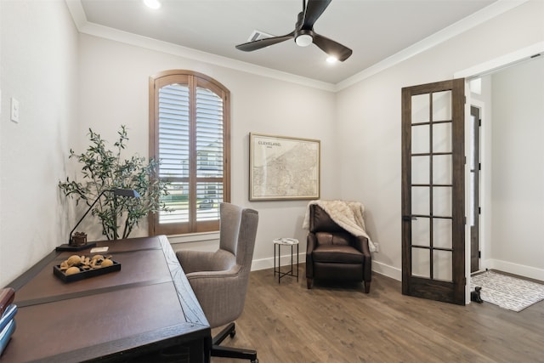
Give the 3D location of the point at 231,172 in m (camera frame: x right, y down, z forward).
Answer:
(-0.58, -0.12, 3.51)

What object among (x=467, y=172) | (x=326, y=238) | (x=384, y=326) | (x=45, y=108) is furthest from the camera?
(x=326, y=238)

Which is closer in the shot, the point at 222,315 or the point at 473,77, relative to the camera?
the point at 222,315

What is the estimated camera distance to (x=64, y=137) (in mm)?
2172

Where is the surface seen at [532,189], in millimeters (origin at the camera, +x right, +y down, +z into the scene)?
(3637, 107, 3430)

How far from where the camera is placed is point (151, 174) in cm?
297

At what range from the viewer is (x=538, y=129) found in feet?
11.1

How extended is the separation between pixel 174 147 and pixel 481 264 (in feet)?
15.5

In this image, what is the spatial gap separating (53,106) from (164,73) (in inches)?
57.1

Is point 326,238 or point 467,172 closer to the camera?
point 467,172

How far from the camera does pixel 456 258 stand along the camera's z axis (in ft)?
8.69

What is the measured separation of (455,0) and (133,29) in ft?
11.1

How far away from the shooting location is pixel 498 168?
375 cm

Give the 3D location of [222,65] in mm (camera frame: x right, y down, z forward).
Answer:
(-701, -1642, 3465)

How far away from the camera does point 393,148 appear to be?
3.45 metres

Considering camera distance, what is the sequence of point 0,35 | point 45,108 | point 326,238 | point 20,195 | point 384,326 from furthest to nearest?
point 326,238
point 384,326
point 45,108
point 20,195
point 0,35

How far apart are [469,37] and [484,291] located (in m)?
2.92

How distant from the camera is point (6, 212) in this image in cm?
124

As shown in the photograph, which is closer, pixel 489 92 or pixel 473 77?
pixel 473 77

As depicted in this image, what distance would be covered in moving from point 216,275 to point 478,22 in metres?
3.51

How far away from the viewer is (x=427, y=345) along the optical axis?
6.49ft

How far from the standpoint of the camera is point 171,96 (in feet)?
10.3

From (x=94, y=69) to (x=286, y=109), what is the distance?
2.52 metres
